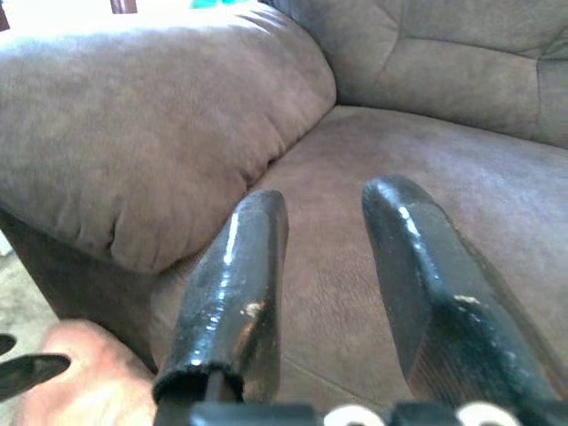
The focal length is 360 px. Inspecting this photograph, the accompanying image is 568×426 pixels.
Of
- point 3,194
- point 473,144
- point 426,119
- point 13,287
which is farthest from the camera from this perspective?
point 13,287

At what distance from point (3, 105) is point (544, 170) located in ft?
1.851

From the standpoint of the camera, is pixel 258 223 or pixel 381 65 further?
pixel 381 65

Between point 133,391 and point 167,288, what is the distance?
144 mm

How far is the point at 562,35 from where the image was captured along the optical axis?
547 mm

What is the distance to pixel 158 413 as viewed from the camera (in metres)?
0.057

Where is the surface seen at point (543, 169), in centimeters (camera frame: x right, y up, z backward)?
(33.5, 4.4, -45.2)

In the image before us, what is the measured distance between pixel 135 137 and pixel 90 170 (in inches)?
1.65

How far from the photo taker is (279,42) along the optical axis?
0.542 m

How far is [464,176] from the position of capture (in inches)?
16.14

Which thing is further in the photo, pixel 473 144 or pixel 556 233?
pixel 473 144

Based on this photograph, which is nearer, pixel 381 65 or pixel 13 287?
pixel 381 65

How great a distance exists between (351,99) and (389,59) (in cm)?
9.2

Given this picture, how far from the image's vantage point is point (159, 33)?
37.5cm

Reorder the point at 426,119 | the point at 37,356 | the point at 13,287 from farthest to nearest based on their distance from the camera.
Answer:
the point at 13,287 → the point at 426,119 → the point at 37,356

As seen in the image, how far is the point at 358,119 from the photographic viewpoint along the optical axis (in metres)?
0.569

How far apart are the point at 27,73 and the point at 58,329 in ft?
0.927

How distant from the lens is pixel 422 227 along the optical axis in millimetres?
67

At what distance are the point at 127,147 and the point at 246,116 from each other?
0.476ft

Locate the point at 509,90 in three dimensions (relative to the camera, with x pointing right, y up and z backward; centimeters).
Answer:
(36.8, 18.4, -57.2)

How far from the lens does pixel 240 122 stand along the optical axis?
1.198 feet

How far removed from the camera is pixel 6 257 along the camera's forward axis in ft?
2.803

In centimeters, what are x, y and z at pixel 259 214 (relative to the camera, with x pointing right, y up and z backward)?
(-0.5, -0.2, -7.4)
